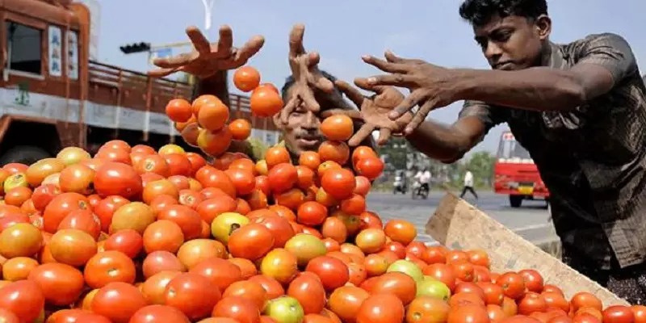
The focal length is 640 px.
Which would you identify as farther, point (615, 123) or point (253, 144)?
point (253, 144)

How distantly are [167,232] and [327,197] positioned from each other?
824mm

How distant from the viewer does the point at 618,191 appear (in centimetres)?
296

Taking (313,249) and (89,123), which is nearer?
(313,249)

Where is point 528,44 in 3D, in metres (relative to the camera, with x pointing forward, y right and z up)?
(2.86, 0.92, 0.52)

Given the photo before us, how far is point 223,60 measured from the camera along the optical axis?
291 cm

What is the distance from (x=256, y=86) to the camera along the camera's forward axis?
2.88 m

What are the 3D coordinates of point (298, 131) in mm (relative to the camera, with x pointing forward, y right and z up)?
(2873, -111, 137)

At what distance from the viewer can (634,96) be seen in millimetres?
2854

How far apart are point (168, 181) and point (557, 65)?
72.3 inches

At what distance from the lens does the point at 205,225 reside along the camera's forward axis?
85.4 inches

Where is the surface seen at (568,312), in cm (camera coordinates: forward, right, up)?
(254, 98, -60)

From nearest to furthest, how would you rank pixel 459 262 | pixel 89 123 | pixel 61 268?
pixel 61 268 → pixel 459 262 → pixel 89 123

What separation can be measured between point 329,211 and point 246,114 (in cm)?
1366

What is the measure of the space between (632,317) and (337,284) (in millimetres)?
1174

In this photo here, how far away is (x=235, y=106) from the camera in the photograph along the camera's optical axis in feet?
50.5

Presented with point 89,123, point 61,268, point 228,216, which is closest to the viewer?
point 61,268

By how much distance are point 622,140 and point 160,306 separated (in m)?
2.24

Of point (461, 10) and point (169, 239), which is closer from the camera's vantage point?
point (169, 239)

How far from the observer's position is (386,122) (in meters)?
2.57

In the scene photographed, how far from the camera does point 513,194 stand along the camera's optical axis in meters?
24.1

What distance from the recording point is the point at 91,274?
1774 millimetres

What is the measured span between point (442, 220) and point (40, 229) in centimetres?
191
